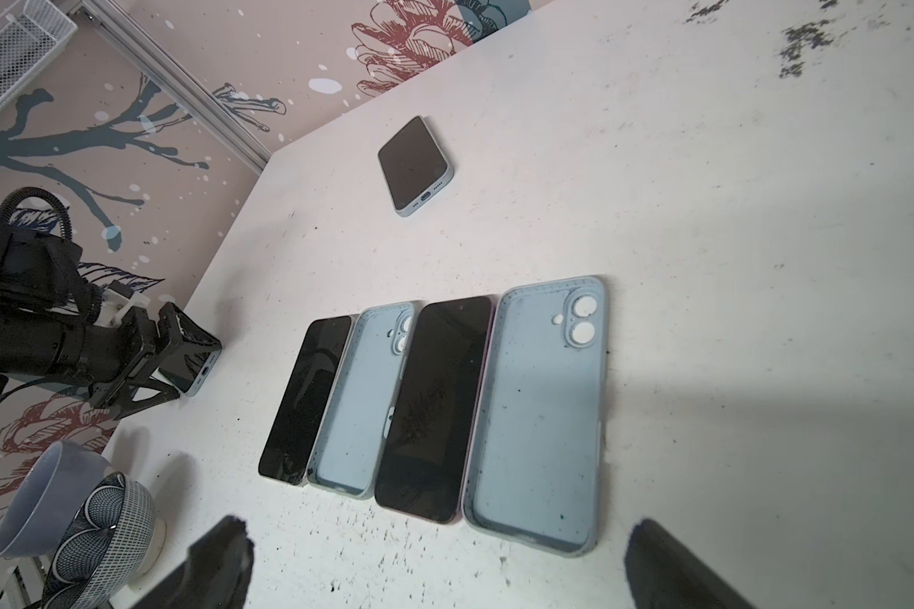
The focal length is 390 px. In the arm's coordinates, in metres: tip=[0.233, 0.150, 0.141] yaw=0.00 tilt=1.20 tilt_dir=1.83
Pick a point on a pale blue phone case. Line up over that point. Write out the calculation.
Pale blue phone case: pixel (535, 459)
Going straight down, the gripper lands at: (588, 581)
Error right in the image ≈ -0.016 m
Error up in the image ≈ 0.057 m
Image right, in the arm's axes = (cos(yaw), sin(yaw)) = (cos(0.00), sin(0.00)) = (1.000, 0.000)
Image up, in the arm's axes = (-sin(yaw), cos(yaw)) = (0.000, 1.000)
Move = error right × image right + error up × image up = -0.016 × (1.000, 0.000) + 0.057 × (0.000, 1.000) = (-0.016, 0.057) m
Goal = tip + move = (0.233, 0.150) + (-0.016, 0.057) = (0.217, 0.207) m
Distance to move = √((-0.016)² + 0.057²) = 0.059 m
Lined up before the move (within 0.02 m)? 0.059 ≥ 0.02, so no
